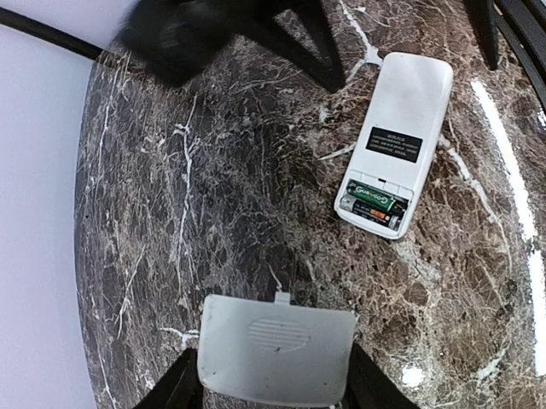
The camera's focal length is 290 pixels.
farther target (pixel x=365, y=388, pixel x=351, y=66) = Pixel x=351, y=66
sensor-to-pixel x=456, y=89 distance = 17 centimetres
depth to pixel x=361, y=100 = 21 centimetres
pixel x=303, y=343 or pixel x=165, y=112 nearer camera = Pixel x=303, y=343
